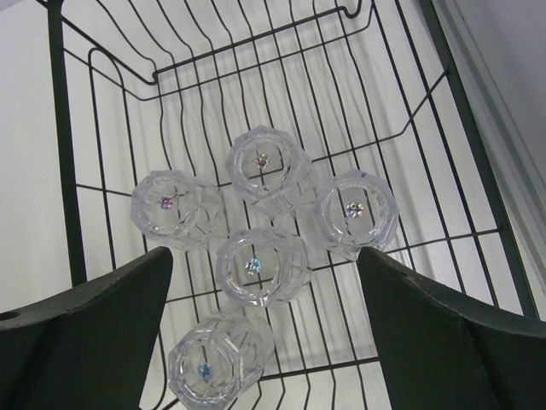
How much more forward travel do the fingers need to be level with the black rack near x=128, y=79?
Close to 35.0 centimetres.
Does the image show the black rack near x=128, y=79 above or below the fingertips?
In the image, the black rack near x=128, y=79 is above the fingertips.
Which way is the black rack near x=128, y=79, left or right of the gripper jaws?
Looks like left.
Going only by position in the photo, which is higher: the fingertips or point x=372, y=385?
In the photo, the fingertips appear higher than point x=372, y=385.
